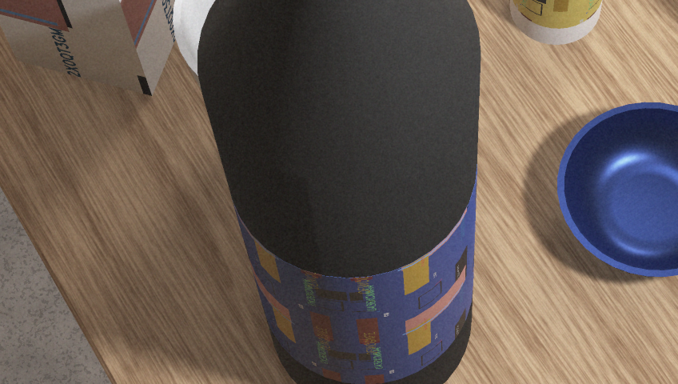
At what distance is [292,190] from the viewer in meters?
0.506

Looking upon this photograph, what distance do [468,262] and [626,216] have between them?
0.134m

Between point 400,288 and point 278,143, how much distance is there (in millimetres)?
110

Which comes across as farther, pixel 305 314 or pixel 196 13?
pixel 196 13

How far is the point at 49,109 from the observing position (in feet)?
2.547

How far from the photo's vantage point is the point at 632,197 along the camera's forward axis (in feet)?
2.412

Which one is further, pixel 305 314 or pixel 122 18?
pixel 122 18

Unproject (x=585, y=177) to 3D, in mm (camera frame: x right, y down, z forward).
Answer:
(109, -7, 734)

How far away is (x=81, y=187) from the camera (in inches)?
29.85

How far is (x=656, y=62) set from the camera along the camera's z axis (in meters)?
0.767

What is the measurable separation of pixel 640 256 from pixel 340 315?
0.591 ft

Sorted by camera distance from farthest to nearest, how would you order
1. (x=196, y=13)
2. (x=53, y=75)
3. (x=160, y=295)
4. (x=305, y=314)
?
(x=53, y=75), (x=160, y=295), (x=196, y=13), (x=305, y=314)

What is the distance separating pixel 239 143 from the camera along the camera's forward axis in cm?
50.0

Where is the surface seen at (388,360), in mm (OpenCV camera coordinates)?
(19, 66, 645)

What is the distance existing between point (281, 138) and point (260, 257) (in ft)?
0.350

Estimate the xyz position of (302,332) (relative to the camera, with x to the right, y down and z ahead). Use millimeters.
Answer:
(-14, 53, 631)

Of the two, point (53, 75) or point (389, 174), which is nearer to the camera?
point (389, 174)

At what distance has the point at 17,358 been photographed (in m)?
1.683

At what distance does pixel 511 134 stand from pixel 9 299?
3.450 feet

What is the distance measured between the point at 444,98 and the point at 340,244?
2.77 inches

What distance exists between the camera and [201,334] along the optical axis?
72.5 cm

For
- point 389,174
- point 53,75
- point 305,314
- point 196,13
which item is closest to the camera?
point 389,174

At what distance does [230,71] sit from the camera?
19.36 inches
